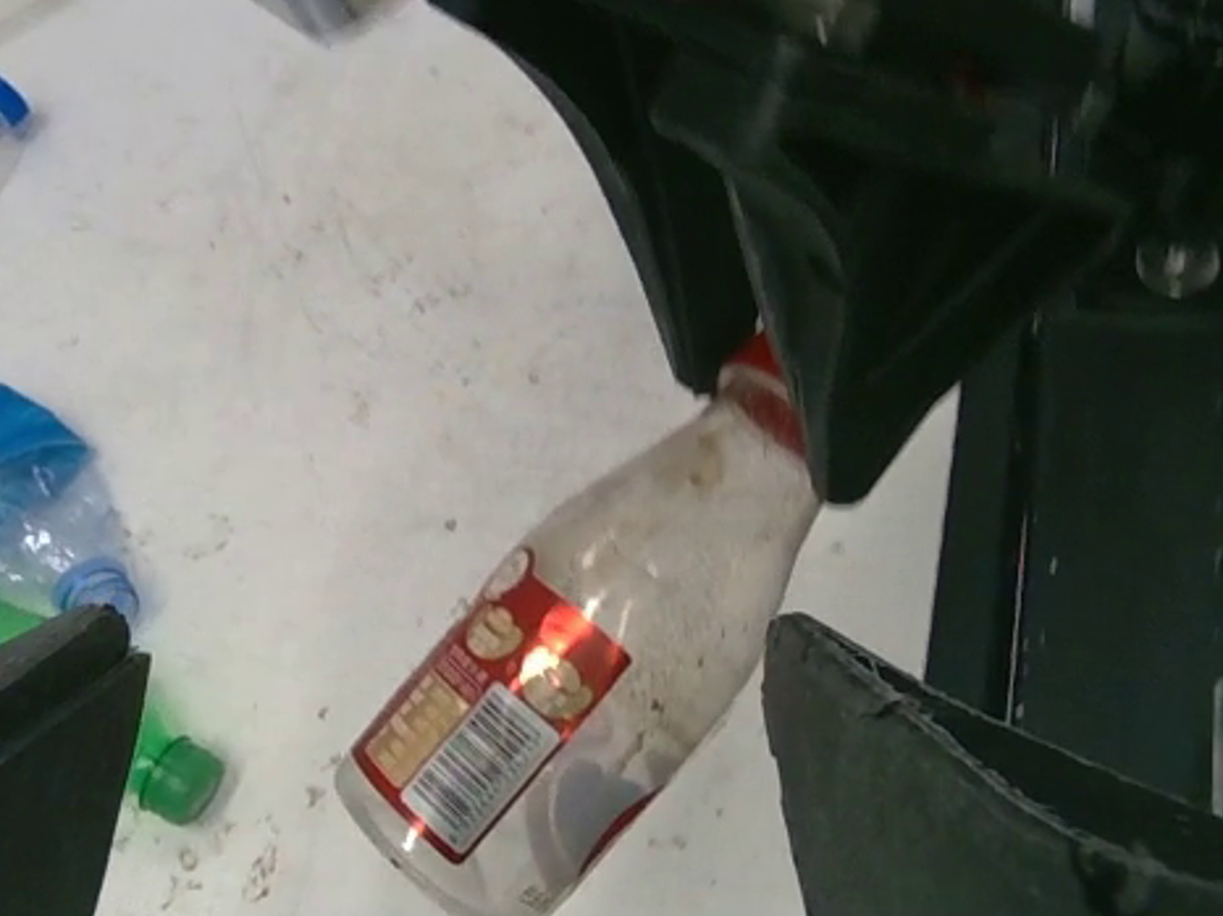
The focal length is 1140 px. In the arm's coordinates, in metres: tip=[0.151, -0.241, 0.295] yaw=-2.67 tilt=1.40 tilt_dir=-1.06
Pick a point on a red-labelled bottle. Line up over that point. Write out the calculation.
Red-labelled bottle: at (560, 702)
Spot straight below the gripper: (553, 808)
Error right in the image ≈ 0.003 m
Error up in the image ≈ 0.020 m
Image right, in the arm's axes = (cos(yaw), sin(yaw)) = (cos(-2.67), sin(-2.67)) = (-0.891, -0.454)
Image up, in the arm's axes = (-sin(yaw), cos(yaw)) = (0.454, -0.891)
Move = error right × image right + error up × image up = 0.003 × (-0.891, -0.454) + 0.020 × (0.454, -0.891) = (0.006, -0.019) m
Goal = tip + move = (0.151, -0.241) + (0.006, -0.019) = (0.157, -0.260) m
Length of the move = √(0.006² + (-0.019)²) = 0.01992 m
Lined up before moving (within 0.02 m)? 0.01992 < 0.02, so yes
